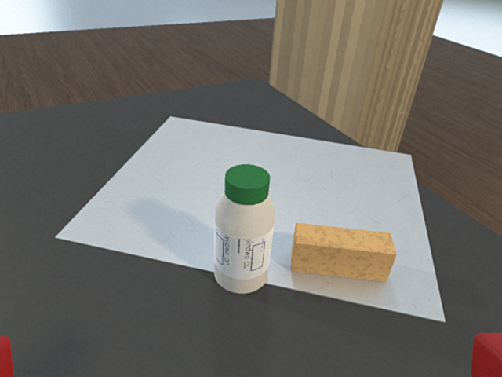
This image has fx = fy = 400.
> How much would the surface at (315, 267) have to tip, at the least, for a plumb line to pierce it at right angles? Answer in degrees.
90
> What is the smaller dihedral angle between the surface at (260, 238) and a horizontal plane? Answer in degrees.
89
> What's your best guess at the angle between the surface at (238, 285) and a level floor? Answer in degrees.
90
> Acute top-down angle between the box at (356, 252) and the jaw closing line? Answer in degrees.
6
